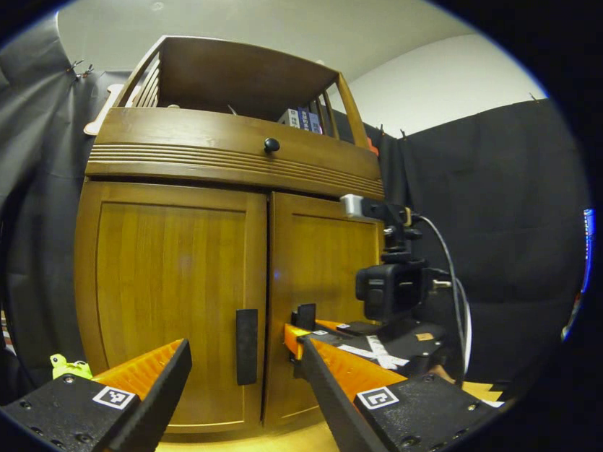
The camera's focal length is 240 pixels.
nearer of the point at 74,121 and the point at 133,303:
The point at 133,303
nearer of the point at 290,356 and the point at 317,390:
The point at 317,390
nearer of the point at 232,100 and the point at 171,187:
The point at 171,187
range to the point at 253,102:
72.9 centimetres
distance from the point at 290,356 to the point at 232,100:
88.0 centimetres
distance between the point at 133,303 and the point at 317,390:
25.2 centimetres
